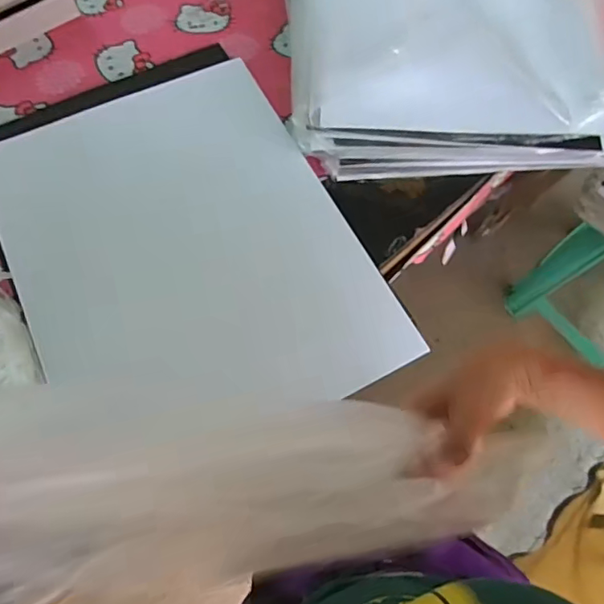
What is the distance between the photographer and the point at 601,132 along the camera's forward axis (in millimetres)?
655

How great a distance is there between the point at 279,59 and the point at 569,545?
3.536 feet

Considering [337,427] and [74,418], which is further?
[74,418]

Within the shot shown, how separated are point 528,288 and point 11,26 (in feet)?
4.438

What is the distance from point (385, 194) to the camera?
686 mm

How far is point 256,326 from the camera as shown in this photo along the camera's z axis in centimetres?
66.5

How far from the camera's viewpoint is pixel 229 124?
2.226 ft

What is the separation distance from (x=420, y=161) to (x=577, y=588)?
77.5 cm

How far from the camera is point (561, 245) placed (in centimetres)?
140.9

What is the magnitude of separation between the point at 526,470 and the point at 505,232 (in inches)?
28.32

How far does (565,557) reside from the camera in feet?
3.284

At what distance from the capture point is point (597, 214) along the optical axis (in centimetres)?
99.4

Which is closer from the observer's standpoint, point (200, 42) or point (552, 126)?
point (552, 126)

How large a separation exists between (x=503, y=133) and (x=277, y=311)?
0.375 m

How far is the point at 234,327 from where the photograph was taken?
659 millimetres

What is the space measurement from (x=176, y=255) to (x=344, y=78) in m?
0.323

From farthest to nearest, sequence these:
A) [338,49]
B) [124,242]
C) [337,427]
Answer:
1. [338,49]
2. [124,242]
3. [337,427]

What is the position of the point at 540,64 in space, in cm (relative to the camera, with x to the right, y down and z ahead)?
(32.6, -32.4, 67.6)

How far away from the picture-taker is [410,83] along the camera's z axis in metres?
0.686

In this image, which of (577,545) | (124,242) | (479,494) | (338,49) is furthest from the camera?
(577,545)

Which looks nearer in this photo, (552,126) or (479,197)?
(552,126)

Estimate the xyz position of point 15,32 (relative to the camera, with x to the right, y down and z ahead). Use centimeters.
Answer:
(-42.9, -40.7, 78.6)

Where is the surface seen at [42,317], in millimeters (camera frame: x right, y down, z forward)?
(-292, 17, 599)
